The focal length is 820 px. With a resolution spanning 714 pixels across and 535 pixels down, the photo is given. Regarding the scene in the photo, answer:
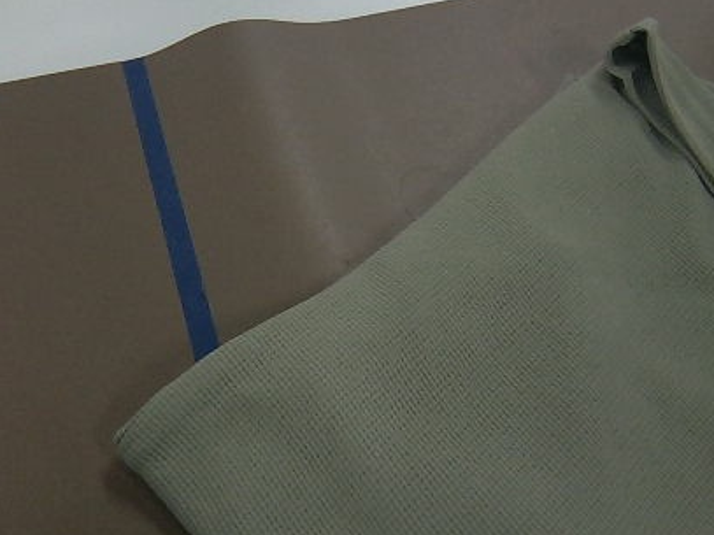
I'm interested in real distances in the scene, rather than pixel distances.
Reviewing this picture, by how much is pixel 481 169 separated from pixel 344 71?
8.3 centimetres

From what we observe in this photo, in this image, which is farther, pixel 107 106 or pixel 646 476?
pixel 107 106

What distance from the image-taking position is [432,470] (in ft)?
0.95

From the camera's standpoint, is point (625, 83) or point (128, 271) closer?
point (128, 271)

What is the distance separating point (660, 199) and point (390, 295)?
13.1cm

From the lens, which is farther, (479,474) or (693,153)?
(693,153)

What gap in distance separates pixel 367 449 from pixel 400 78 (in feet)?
0.59

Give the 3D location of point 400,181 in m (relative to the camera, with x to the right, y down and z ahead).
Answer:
(0.019, -0.037, 0.354)

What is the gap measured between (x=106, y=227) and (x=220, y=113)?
74 millimetres

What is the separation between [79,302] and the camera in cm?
31.7

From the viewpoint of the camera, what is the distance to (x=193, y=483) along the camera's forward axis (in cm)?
28.5

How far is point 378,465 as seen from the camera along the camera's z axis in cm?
29.0

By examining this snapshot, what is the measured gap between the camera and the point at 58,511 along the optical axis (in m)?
0.28

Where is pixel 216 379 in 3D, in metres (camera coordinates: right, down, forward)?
(-0.051, 0.040, 0.295)

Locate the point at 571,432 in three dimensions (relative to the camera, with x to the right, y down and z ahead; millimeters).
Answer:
(79, 61, 301)

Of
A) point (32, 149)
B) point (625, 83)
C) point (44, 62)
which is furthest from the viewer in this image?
point (44, 62)

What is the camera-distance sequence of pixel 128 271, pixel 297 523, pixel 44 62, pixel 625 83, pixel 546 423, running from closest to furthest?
pixel 297 523 → pixel 546 423 → pixel 128 271 → pixel 625 83 → pixel 44 62

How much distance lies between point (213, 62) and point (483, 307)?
6.75 inches

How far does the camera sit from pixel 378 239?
1.111 ft

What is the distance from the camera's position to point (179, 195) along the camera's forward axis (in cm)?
34.4

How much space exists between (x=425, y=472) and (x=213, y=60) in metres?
0.21

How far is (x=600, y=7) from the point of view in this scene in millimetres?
416

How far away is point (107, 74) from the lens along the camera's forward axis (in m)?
0.37
